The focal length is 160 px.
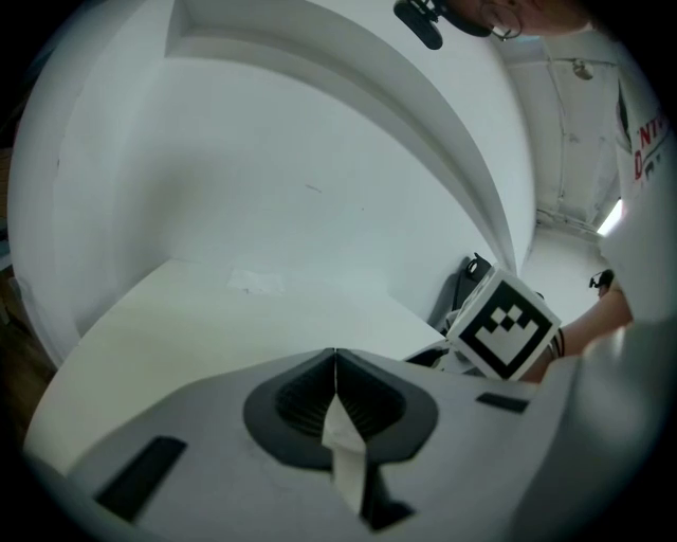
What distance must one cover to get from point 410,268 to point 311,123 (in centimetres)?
65.7

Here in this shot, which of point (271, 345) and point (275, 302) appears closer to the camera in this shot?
point (271, 345)

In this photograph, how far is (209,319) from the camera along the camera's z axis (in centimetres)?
21.9

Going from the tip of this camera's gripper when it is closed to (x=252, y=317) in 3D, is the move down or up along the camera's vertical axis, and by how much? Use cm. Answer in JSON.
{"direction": "down", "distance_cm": 3.3}

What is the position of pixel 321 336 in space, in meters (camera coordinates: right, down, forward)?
(-0.034, 0.126, 0.292)

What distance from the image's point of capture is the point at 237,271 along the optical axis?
0.385 meters

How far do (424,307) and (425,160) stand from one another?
78.0 cm

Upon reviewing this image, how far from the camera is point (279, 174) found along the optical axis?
1.156ft

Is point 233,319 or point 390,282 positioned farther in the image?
point 390,282

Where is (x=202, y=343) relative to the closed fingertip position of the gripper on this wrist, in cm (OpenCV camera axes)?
(-20.1, 5.0, 6.4)

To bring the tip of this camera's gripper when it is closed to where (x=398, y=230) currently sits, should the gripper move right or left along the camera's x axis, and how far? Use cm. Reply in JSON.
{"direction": "right", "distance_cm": 21.6}

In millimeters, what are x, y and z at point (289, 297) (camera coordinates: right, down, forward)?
(-121, 67, 376)

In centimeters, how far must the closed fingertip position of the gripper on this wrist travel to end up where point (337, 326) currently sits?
23.9

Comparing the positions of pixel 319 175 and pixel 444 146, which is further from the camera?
pixel 444 146

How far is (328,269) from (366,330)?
0.235 metres

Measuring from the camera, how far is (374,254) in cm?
57.1

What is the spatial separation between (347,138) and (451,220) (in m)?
0.651

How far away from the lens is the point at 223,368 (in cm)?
15.9

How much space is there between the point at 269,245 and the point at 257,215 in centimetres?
8.4

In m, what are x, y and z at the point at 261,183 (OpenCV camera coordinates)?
(-0.191, -0.215, 0.344)

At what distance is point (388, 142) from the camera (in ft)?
1.401

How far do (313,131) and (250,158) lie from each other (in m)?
0.177

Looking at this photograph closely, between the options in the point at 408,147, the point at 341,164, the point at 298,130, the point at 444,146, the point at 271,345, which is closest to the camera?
the point at 271,345

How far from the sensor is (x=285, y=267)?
1.483 ft

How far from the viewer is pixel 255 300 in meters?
0.317

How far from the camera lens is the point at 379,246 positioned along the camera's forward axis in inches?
22.26

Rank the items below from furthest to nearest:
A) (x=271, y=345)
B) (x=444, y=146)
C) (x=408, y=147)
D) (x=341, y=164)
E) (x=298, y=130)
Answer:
(x=444, y=146)
(x=408, y=147)
(x=341, y=164)
(x=298, y=130)
(x=271, y=345)
